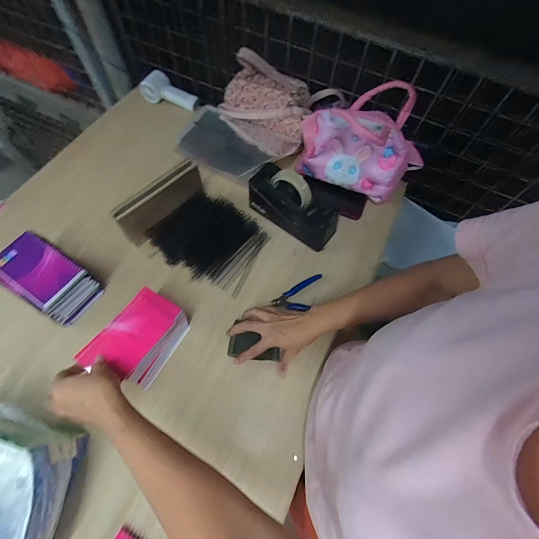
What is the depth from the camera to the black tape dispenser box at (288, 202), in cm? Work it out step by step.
Edge pixels: (251, 177), (331, 238)
Real size parallel to the image plane ≈ 21.8 cm
Apparent size = √((331 − 251)² + (238 − 177)²) = 101 px
Focal length ≈ 300 px
Distance from the camera = focal length × real size / apparent size = 300 × 21.8 / 101 = 64.8 cm
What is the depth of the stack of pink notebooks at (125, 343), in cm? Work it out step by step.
Edge pixels: (146, 286), (88, 369)
Real size parallel to the image plane ≈ 17.5 cm
Apparent size = √((146 − 88)² + (369 − 286)²) = 101 px
Distance from the camera = focal length × real size / apparent size = 300 × 17.5 / 101 = 52.0 cm
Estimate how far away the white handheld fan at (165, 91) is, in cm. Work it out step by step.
Edge pixels: (145, 77), (193, 111)
Real size parallel to the image plane ≈ 16.3 cm
Apparent size = √((193 − 145)² + (111 − 77)²) = 59 px
Distance from the camera = focal length × real size / apparent size = 300 × 16.3 / 59 = 82.9 cm
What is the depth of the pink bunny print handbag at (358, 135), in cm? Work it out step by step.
Edge pixels: (296, 165), (423, 165)
Real size parallel to the image plane ≈ 26.8 cm
Apparent size = 423 − 296 = 127 px
Distance from the camera = focal length × real size / apparent size = 300 × 26.8 / 127 = 63.3 cm
